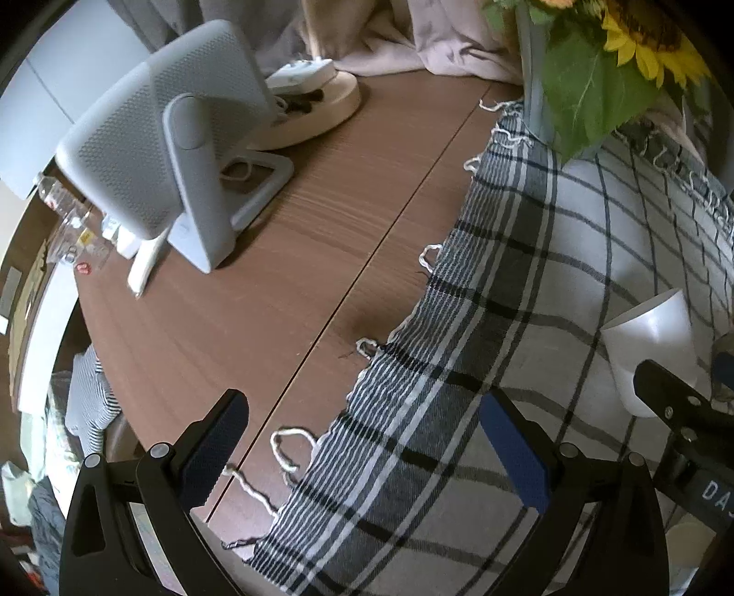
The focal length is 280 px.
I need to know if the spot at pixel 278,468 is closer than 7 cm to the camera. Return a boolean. false
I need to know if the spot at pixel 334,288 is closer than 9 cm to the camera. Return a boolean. false
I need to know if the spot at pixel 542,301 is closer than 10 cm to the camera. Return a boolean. false
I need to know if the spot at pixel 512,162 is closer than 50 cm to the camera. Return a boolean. true
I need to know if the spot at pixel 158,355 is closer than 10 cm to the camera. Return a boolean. false
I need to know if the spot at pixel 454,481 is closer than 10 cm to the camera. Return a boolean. false
